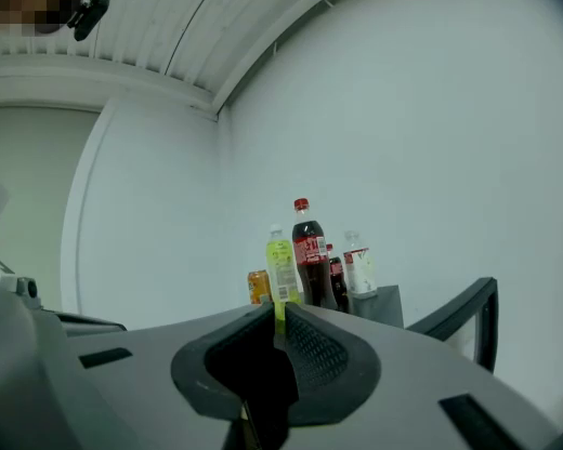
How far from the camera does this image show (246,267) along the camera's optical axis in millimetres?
1008

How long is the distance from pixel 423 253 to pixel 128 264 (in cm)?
130.0

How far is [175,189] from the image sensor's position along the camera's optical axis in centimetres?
99.3

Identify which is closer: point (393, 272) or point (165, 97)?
point (393, 272)

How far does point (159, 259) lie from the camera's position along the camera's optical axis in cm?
81.9

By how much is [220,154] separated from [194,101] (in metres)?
0.63

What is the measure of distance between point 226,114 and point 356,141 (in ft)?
4.48

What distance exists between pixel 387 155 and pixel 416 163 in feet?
0.34

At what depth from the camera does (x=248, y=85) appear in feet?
3.93

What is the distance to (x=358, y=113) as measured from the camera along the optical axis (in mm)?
554

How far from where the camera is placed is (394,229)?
46.9 cm

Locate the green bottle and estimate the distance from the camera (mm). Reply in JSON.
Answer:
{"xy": [282, 260], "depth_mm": 362}

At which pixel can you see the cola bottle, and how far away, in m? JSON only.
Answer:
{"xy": [309, 253], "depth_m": 0.288}

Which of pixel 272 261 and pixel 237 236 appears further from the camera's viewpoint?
pixel 237 236

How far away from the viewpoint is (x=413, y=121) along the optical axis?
416mm

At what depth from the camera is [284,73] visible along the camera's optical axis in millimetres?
882

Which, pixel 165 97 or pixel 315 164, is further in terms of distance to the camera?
pixel 165 97

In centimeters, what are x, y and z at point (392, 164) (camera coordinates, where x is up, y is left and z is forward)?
(20.1, -37.5, 47.6)

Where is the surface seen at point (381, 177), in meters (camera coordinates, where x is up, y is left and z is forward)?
(0.160, -0.344, 0.504)
